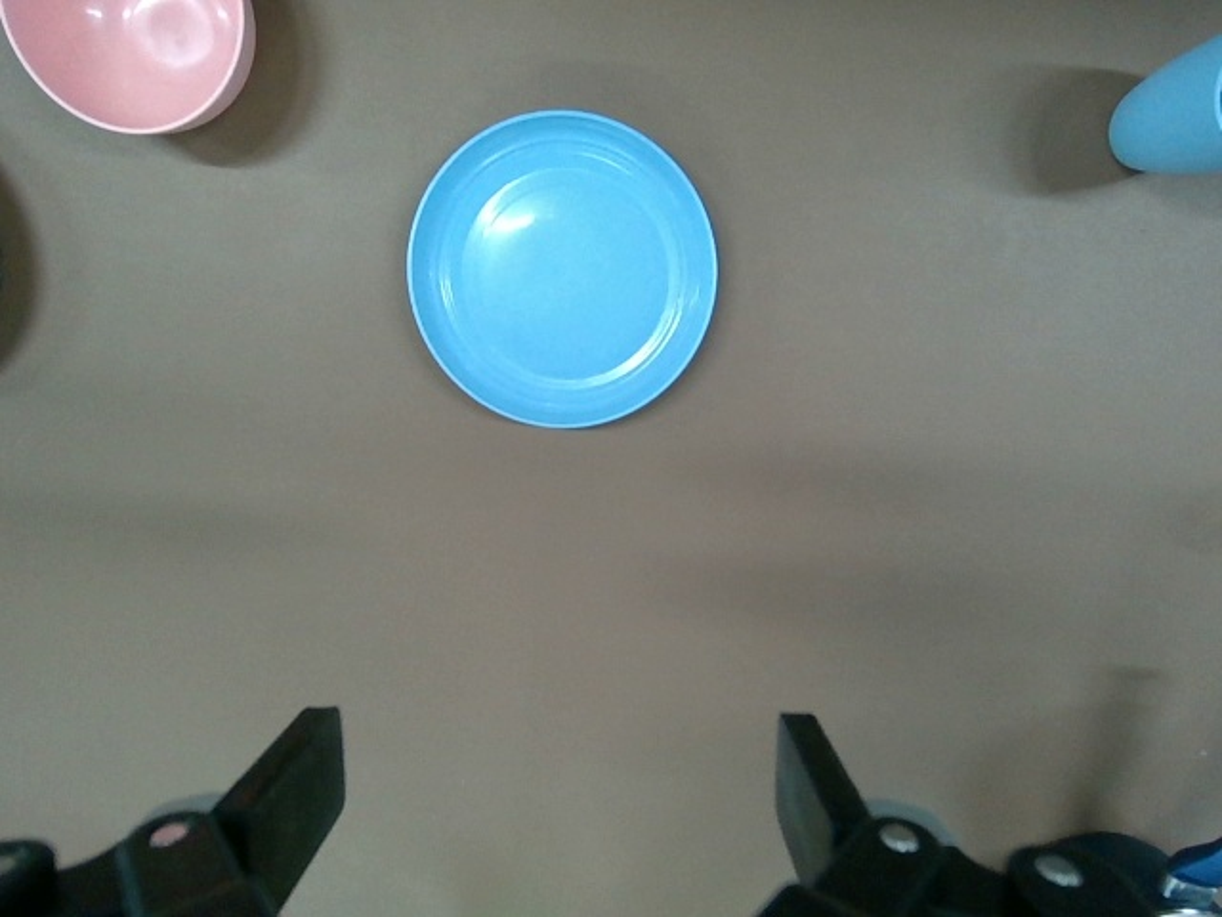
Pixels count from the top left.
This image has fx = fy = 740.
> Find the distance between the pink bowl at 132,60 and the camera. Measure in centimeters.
The pink bowl at 132,60 has a depth from the camera of 45.7 centimeters.
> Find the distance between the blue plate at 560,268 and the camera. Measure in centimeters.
The blue plate at 560,268 has a depth from the camera of 48.9 centimeters.
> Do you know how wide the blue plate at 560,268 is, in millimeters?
The span of the blue plate at 560,268 from edge to edge is 200 millimeters.
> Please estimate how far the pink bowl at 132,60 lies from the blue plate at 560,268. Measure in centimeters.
Taking depth into account, the pink bowl at 132,60 and the blue plate at 560,268 are 29.4 centimeters apart.
